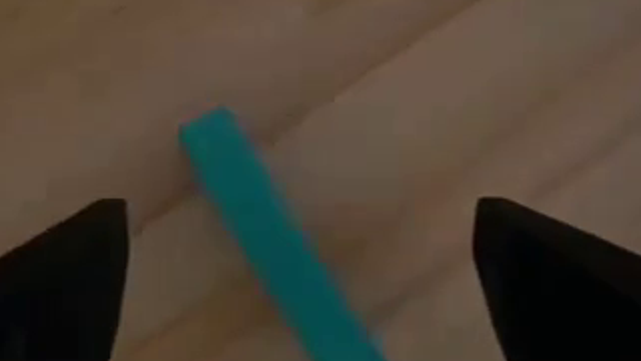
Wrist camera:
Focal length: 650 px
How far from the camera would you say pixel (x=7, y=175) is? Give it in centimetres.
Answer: 17 centimetres
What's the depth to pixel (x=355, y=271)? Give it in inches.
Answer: 7 inches
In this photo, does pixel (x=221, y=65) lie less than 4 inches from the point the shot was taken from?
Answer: no
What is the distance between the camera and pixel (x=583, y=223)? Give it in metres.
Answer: 0.19 metres
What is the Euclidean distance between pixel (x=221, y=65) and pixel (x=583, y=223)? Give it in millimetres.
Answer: 111 millimetres
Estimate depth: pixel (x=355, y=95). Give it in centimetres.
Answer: 19 centimetres
